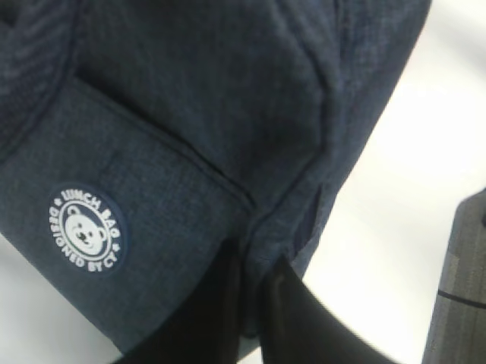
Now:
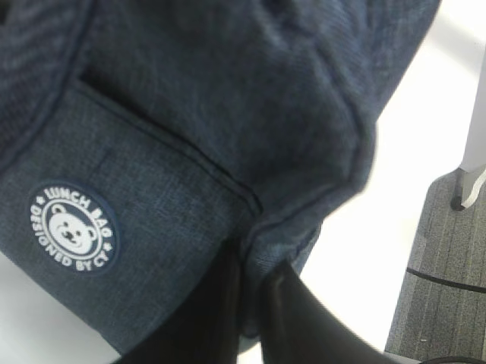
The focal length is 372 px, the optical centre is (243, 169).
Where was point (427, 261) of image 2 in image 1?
[460, 281]
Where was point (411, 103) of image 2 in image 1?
[428, 119]
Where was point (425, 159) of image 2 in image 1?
[446, 174]
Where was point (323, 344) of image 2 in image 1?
on the gripper
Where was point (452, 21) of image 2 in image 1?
[467, 36]
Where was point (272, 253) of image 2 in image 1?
moved
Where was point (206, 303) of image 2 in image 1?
on the gripper
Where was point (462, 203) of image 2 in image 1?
out of view
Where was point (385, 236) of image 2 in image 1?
[408, 252]
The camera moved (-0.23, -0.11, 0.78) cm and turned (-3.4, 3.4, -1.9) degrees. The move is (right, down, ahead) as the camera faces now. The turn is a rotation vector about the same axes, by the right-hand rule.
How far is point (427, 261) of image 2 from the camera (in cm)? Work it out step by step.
Match in image 1: (460, 281)
Lens distortion: small
Corrected for the turn = (460, 281) rotated by (3.4, -3.4, 1.9) degrees = (425, 261)
Shift in x = 425 − 427 = -2 px, too small to triangulate
Depth by eye ≈ 132.2 cm
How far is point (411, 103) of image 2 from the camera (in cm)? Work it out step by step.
Match in image 1: (428, 119)
Lens distortion: small
Corrected for the turn = (428, 119) rotated by (3.4, -3.4, 1.9) degrees = (405, 104)
Shift in x = 405 − 411 = -6 px, too small to triangulate
Depth by eye ≈ 36.9 cm
